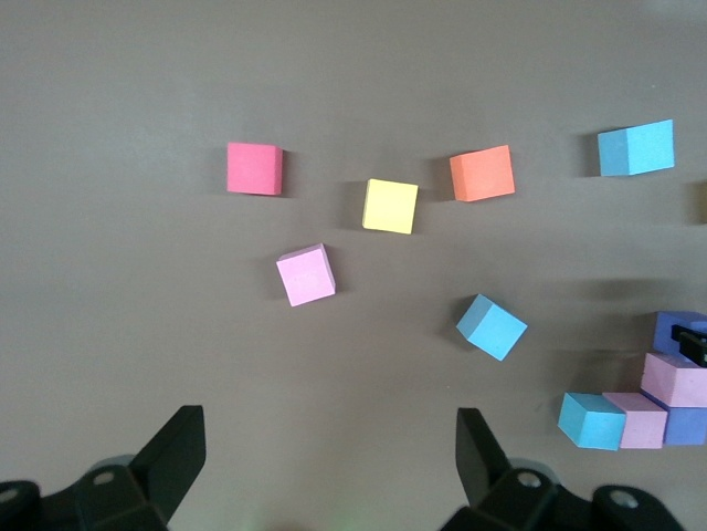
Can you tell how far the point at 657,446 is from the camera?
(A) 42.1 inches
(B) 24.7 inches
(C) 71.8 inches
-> B
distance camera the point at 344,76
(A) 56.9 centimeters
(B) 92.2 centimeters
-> A
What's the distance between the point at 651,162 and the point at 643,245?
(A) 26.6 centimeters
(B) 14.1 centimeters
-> B
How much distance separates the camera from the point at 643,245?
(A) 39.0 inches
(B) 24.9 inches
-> B
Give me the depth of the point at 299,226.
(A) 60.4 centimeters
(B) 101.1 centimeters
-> A
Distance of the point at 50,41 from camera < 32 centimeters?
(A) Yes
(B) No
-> B
